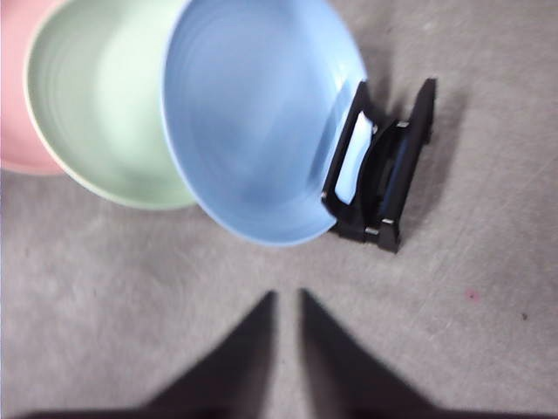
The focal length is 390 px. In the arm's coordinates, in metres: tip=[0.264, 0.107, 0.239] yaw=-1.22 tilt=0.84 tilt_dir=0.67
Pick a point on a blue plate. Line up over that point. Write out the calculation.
Blue plate: pixel (253, 122)
Spot straight below the gripper: (372, 353)
Offset right in the image ≈ -0.068 m
Offset up in the image ≈ 0.162 m
Image right, in the arm's axes = (cos(yaw), sin(yaw)) = (cos(-1.22), sin(-1.22)) = (0.344, -0.939)
Image up, in the arm's axes = (-sin(yaw), cos(yaw)) = (0.939, 0.344)
Move = offset right * image right + offset up * image up = -0.068 * (0.344, -0.939) + 0.162 * (0.939, 0.344) = (0.129, 0.120) m
Goal = tip + move = (0.264, 0.107) + (0.129, 0.120) = (0.393, 0.227) m
Length of the move = sqrt(0.129^2 + 0.120^2) = 0.176 m
Lined up before moving (within 0.02 m)? 0.176 >= 0.02, so no
